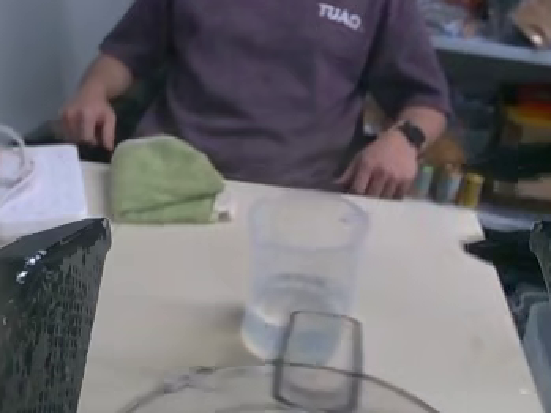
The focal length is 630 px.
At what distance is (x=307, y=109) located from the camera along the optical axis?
3.360 ft

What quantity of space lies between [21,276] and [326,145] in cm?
100.1

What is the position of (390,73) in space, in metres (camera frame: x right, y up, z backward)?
(0.190, 0.223, -1.043)

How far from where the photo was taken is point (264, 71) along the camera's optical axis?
3.297ft

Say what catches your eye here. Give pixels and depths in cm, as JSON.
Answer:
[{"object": "seated person", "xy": [291, 48], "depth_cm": 99.0}]

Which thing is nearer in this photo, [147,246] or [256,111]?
[147,246]

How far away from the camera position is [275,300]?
465 mm

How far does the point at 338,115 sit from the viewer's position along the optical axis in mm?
1051

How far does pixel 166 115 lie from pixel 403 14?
431 mm

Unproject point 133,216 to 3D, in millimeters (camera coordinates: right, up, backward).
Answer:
(-149, -11, -648)

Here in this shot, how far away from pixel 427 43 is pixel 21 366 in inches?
41.73

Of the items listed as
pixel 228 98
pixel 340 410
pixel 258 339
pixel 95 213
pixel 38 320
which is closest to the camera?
pixel 38 320

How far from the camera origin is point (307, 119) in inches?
40.48

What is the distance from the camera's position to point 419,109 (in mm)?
1041

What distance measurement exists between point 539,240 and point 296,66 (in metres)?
0.930

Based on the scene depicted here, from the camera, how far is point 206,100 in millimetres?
1028

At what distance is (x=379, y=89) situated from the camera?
3.513 ft

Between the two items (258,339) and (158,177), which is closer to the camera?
(258,339)
